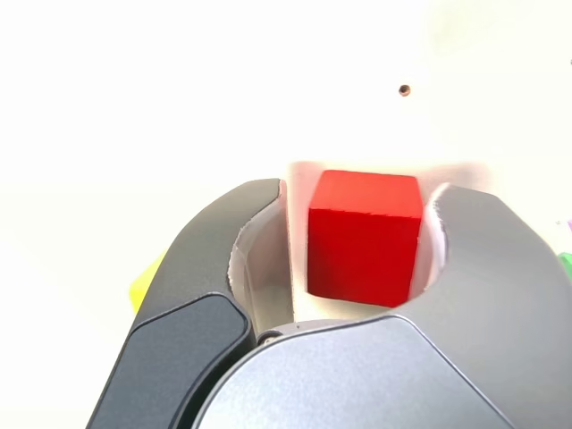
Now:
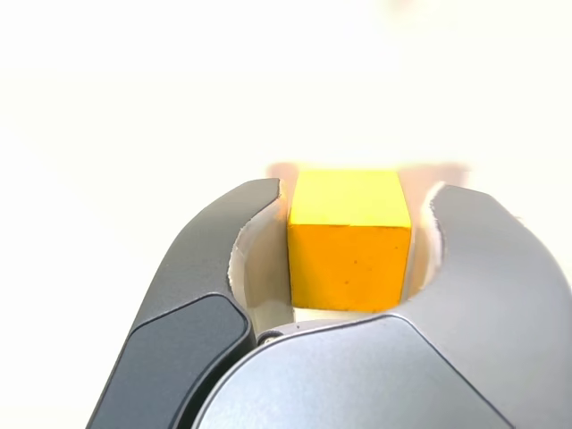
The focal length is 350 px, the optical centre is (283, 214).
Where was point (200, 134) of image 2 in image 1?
[111, 222]
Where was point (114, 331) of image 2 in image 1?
[82, 369]
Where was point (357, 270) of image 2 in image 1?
hidden
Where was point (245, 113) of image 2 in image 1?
[135, 209]
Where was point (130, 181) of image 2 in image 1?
[74, 254]
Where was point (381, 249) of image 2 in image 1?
hidden
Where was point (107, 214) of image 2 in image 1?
[63, 277]
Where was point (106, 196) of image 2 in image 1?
[61, 264]
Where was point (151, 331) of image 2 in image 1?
on the gripper
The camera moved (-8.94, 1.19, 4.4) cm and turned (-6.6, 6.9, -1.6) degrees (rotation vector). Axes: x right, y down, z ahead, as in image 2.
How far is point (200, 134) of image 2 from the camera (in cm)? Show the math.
In image 1: (111, 222)
Lens distortion: small
With the camera's turn undone = (111, 222) rotated by (6.6, -6.9, 1.6) degrees = (54, 175)
Shift in x = 54 - 200 = -146 px
Pixels from centre = 54 - 283 = -229 px
Depth = (focal length · move right - pixels from centre · move ahead) / shift = (350 · (-8.94) - (-229) · 4.4) / (-146) = (-3129 - (-1007.6)) / (-146) = -2121.4 / (-146) = 14.5 cm
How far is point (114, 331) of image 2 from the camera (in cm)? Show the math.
In image 1: (82, 369)
Lens distortion: small
With the camera's turn undone = (82, 369) rotated by (6.6, -6.9, 1.6) degrees = (28, 327)
Shift in x = 28 - 114 = -86 px
Pixels from centre = 28 - 283 = -255 px
Depth = (focal length · move right - pixels from centre · move ahead) / shift = (350 · (-8.94) - (-255) · 4.4) / (-86) = (-3129 - (-1122)) / (-86) = -2007 / (-86) = 23.3 cm
